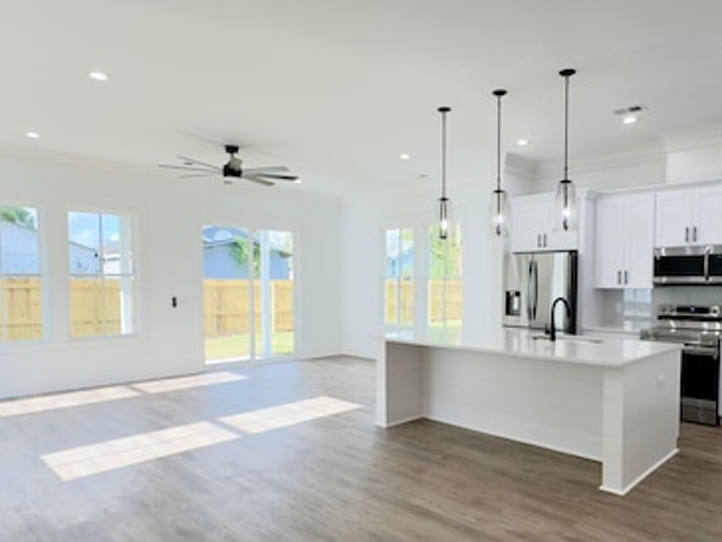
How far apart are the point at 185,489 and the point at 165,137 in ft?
12.7

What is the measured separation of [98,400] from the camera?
643cm

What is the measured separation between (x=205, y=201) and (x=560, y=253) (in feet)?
17.3

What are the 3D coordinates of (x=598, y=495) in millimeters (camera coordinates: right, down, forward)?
(1517, 1428, 3110)

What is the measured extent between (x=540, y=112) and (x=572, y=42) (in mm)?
1456

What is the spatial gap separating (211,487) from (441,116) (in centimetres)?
366

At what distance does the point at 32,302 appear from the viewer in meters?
7.07

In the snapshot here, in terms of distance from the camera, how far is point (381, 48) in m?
3.56

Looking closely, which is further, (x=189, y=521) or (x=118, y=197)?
(x=118, y=197)

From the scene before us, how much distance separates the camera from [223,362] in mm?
8678

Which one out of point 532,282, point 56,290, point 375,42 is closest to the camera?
point 375,42

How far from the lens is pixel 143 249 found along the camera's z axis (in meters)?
7.83

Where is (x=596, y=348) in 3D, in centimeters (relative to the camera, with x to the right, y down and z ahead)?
(178, 58, 375)

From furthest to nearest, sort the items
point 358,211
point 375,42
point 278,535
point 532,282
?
point 358,211, point 532,282, point 375,42, point 278,535

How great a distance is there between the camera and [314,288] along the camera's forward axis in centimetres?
960

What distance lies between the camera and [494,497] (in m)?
3.17

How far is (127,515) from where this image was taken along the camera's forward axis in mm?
3200

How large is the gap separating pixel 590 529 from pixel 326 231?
25.0 feet

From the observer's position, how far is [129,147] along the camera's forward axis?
21.6ft

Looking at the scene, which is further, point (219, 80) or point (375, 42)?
point (219, 80)

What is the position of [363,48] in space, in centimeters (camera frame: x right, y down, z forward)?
(5, -143, 358)

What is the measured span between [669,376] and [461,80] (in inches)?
109
